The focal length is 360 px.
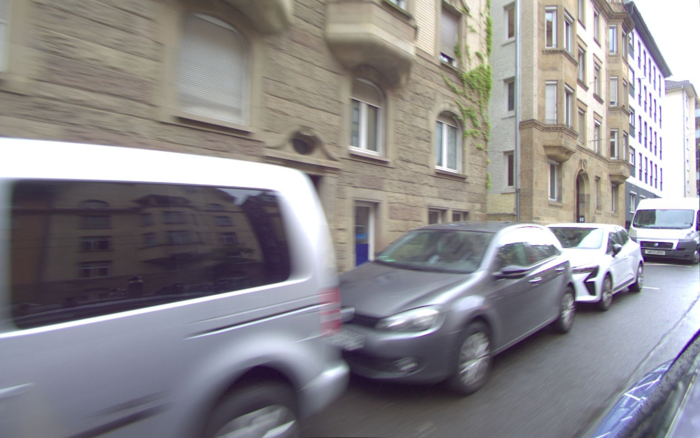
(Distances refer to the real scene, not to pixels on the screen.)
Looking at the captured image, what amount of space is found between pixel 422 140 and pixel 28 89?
332 inches

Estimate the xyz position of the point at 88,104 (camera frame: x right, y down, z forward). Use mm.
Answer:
(-3686, -1522, 5184)

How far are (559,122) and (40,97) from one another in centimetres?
1757

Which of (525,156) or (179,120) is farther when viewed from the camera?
(525,156)

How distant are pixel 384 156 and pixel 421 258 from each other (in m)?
4.35

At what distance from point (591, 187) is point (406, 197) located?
1591 centimetres

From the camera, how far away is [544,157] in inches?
628

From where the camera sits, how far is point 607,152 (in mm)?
22199

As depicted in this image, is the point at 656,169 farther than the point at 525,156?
Yes

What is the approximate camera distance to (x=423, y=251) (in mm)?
5128

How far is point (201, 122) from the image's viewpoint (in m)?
6.21

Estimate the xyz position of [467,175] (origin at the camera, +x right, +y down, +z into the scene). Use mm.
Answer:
(3930, -1212, 11583)

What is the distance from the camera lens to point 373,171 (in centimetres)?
894

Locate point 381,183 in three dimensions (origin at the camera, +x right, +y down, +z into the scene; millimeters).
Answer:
(910, -766, 9101)

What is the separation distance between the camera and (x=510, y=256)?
4.55 meters

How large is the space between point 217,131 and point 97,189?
5.12 m

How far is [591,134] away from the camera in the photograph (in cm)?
2020

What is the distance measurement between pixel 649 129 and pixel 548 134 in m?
22.6

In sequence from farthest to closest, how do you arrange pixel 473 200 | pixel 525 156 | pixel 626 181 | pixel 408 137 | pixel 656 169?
pixel 656 169 > pixel 626 181 > pixel 525 156 > pixel 473 200 > pixel 408 137

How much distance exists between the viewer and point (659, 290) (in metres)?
7.65

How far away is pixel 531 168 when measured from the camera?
15383 millimetres

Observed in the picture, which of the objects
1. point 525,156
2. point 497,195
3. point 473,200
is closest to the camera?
point 473,200

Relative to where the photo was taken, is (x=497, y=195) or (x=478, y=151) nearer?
(x=478, y=151)
